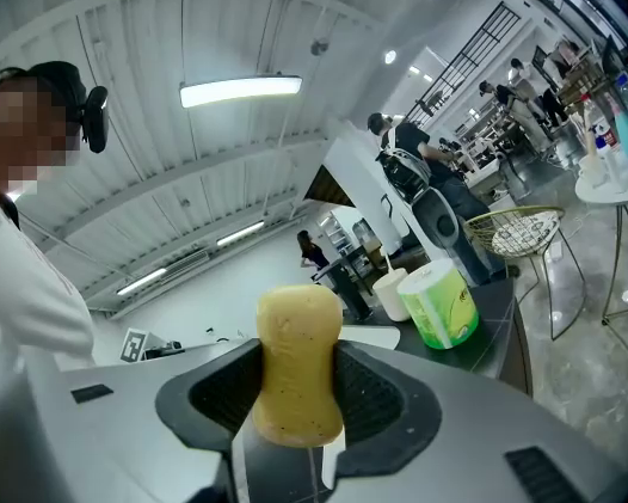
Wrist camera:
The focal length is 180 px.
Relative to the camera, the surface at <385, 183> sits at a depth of 243.8 centimetres.
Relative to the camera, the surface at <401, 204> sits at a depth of 239.5 centimetres.
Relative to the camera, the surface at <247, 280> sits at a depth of 452.0 centimetres.
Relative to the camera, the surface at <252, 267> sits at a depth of 466.4 centimetres.
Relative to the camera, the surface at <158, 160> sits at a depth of 148.4 centimetres.
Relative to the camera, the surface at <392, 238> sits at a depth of 322.6 centimetres.
